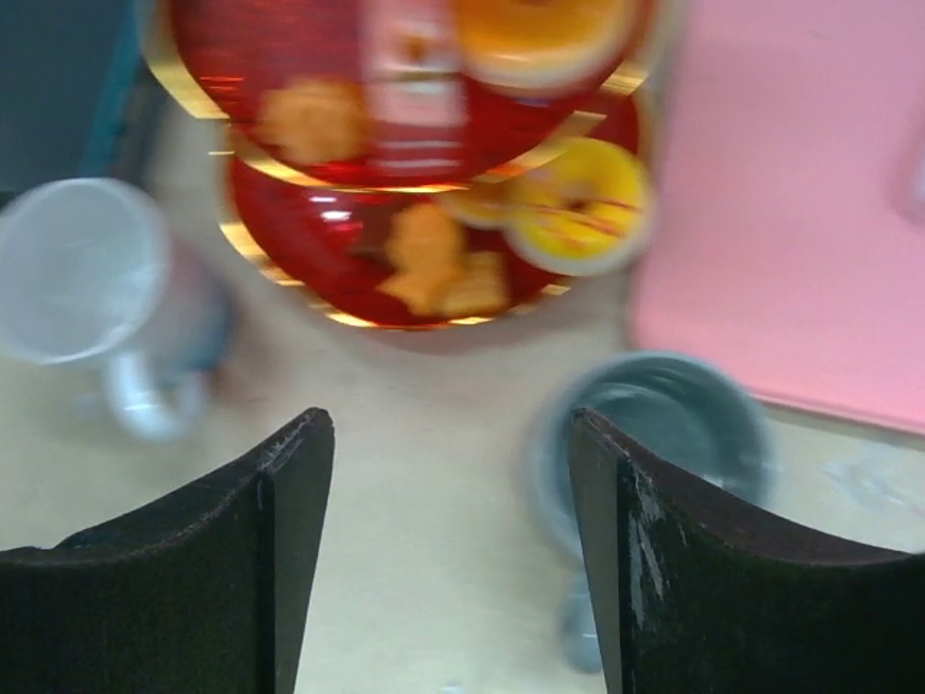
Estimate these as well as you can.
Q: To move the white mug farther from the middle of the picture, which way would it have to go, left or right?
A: left
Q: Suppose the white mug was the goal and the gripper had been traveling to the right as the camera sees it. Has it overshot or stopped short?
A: overshot
